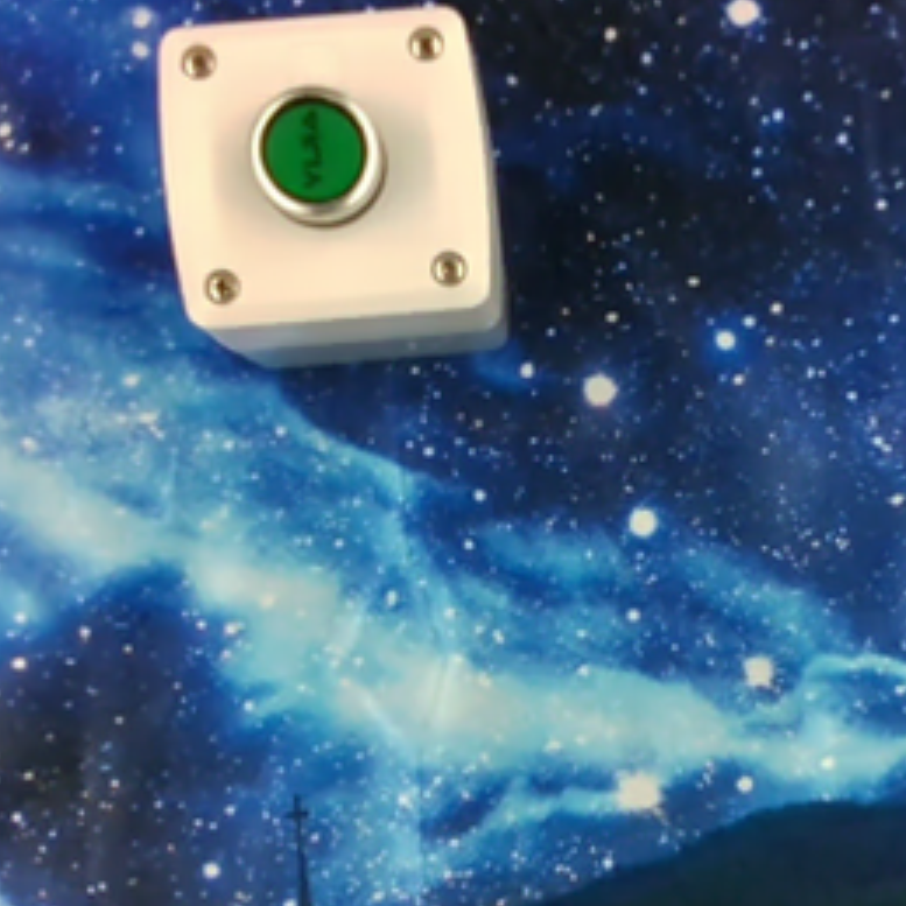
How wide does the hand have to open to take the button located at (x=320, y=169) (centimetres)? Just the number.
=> 2.7
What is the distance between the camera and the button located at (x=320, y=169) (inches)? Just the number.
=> 14.0
